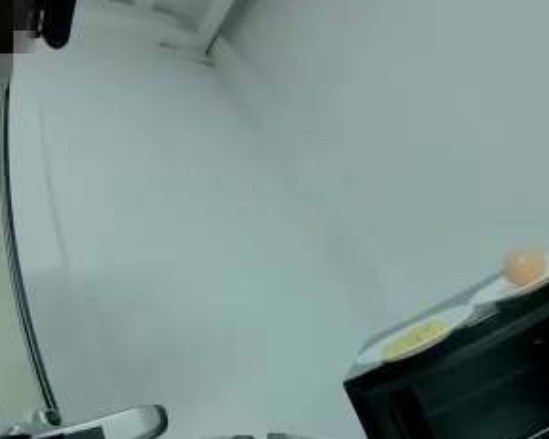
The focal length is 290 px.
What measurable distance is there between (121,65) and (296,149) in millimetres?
840

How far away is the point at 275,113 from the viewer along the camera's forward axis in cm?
134.4

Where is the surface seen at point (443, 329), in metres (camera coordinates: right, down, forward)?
(0.193, 0.114, 0.281)

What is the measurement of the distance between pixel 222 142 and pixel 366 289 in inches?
32.22

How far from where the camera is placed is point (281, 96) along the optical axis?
132.9cm

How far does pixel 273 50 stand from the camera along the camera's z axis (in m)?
1.36

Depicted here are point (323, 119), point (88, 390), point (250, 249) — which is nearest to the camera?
point (88, 390)

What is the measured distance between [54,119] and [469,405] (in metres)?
1.32

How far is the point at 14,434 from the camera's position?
0.468 feet

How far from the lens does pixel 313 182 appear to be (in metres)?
1.22

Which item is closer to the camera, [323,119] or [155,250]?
[155,250]

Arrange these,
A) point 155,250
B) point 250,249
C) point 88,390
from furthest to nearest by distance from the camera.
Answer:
point 250,249, point 155,250, point 88,390

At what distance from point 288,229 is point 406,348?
0.81m

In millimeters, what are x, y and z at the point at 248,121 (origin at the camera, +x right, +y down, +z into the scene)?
(-122, -482, 1426)

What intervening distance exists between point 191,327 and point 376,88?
1024 millimetres

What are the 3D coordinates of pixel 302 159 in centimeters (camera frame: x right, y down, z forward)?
(11.7, -25.8, 125.7)

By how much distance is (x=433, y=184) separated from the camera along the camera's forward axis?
92.2 centimetres

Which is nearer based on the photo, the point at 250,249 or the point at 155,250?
the point at 155,250

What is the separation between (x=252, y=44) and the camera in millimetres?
1440

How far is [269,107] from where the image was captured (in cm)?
136.2

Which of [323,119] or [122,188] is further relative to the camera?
[323,119]

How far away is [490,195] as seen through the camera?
0.80 meters

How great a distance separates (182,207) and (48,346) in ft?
1.72
